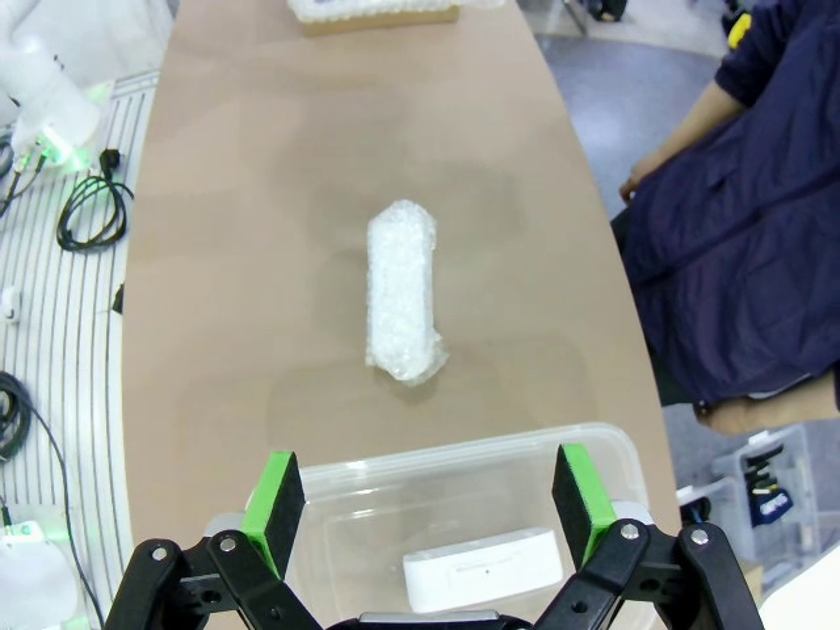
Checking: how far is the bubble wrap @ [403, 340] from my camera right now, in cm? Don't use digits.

Forty-one centimetres

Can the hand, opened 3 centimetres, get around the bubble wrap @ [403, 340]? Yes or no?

No

